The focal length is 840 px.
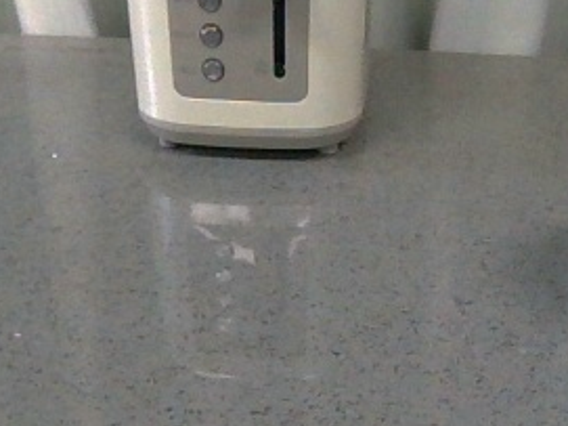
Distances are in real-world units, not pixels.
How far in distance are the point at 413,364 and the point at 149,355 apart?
0.384 feet

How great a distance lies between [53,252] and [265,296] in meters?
0.122

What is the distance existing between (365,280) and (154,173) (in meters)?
0.184

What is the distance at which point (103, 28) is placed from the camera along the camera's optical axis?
833 mm

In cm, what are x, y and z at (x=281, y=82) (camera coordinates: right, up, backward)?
(0.0, 7.9, -53.2)

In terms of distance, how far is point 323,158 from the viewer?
573mm

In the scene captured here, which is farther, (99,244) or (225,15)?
(225,15)

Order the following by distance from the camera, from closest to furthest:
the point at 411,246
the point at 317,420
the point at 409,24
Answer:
the point at 317,420, the point at 411,246, the point at 409,24

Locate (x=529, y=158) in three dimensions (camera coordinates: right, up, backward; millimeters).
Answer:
(171, 38, -577)

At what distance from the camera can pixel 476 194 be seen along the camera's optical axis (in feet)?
1.714

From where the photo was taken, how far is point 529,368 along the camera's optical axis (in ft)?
1.179

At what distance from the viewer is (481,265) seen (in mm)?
442

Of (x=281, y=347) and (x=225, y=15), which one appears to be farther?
(x=225, y=15)

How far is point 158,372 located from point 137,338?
0.094 ft

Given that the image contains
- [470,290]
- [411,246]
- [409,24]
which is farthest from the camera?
[409,24]

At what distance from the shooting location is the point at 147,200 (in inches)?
20.30

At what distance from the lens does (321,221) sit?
1.605ft

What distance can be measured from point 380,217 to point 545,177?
5.12 inches

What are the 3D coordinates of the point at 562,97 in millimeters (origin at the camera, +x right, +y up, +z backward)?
(234, 96, -698)

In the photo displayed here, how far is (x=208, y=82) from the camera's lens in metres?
0.537

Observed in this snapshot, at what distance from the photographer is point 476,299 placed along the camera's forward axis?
0.411m

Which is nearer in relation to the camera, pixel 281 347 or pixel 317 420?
pixel 317 420

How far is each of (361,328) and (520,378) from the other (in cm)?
7.8
